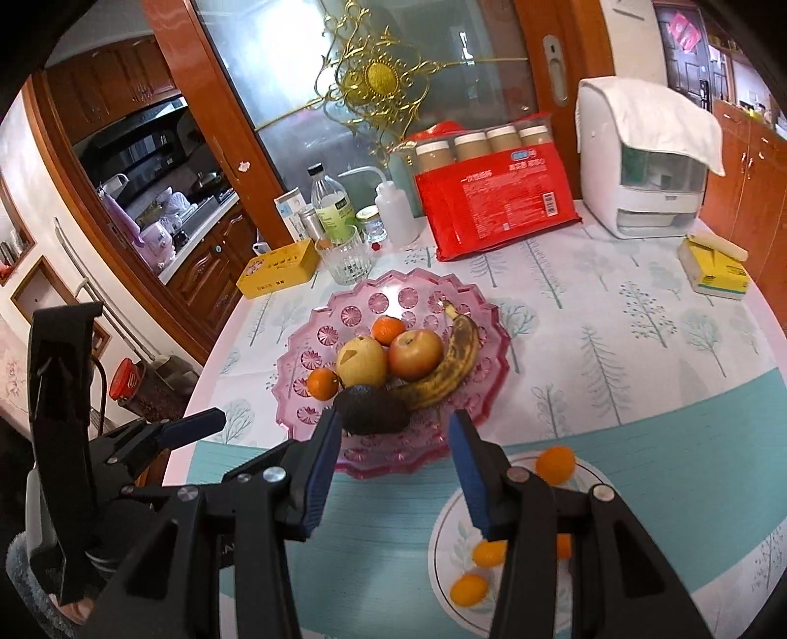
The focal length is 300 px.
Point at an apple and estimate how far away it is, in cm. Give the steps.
Position in the image: (416, 351)
Endpoints: (388, 355), (442, 355)
Apparent size = 442 - 388 = 54 px
True size ≈ 6.3 cm
Distance = focal length × true size / apparent size = 300 × 6.3 / 54 = 35.0 cm
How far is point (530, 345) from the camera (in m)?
0.356
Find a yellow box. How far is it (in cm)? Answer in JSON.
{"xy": [290, 265], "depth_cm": 57.2}
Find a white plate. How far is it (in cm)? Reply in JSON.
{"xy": [455, 537], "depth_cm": 24.4}
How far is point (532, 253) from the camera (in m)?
0.461
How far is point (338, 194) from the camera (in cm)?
54.3
